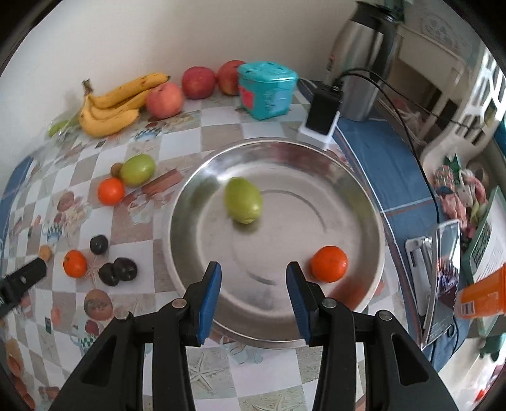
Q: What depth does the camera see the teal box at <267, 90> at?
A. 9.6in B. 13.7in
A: A
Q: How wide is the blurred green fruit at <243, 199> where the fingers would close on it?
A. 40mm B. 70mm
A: A
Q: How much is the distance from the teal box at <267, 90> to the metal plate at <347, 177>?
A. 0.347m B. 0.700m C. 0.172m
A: C
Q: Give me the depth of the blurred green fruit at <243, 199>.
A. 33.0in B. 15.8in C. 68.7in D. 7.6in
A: D
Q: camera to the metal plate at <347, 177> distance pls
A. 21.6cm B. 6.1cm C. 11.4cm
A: A
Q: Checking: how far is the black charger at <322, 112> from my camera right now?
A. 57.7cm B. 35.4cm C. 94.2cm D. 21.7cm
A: D
